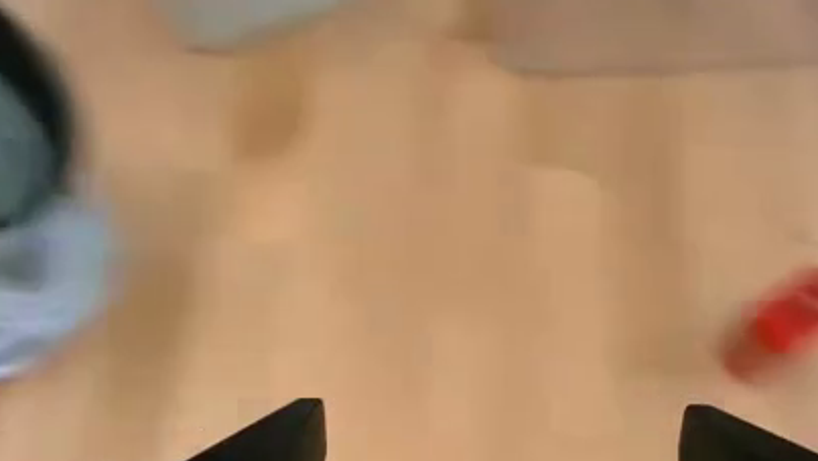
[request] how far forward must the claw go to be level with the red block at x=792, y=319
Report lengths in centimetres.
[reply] Close to 18.5 cm.
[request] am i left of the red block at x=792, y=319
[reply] yes
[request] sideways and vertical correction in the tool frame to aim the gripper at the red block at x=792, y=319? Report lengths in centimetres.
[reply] Go 15.2 cm right and 4.9 cm down.
